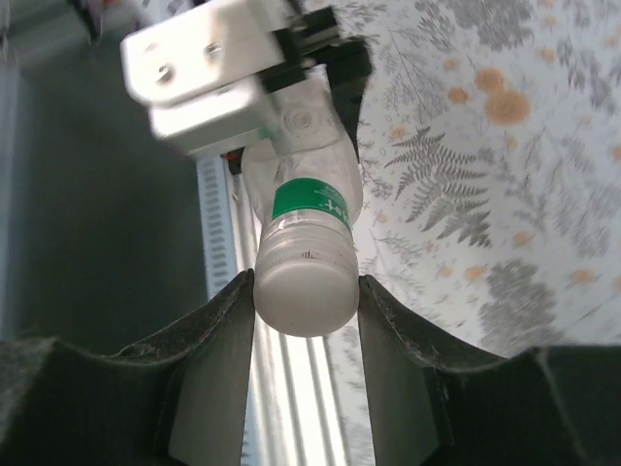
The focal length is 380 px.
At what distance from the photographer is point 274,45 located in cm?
11.8

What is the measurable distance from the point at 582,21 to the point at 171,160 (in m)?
0.538

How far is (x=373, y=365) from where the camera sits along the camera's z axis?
0.115 metres

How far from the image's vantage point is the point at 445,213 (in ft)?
1.360

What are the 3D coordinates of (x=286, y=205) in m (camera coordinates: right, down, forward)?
(-0.011, -0.011, 0.163)

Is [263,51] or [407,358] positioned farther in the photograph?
[263,51]

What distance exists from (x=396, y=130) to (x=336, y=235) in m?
0.344

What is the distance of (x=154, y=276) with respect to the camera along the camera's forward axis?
1.616 feet

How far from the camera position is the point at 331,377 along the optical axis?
400mm

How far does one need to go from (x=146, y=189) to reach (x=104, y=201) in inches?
2.78

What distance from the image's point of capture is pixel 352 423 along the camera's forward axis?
1.252 feet

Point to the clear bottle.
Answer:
(309,206)

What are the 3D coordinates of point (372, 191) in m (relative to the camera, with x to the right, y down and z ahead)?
(0.069, -0.046, 0.444)

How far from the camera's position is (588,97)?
0.407 m

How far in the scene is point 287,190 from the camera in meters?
0.174

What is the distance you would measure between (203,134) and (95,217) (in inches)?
19.46

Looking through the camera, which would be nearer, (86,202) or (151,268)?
(151,268)

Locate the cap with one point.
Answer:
(304, 301)

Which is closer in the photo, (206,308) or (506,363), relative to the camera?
(506,363)
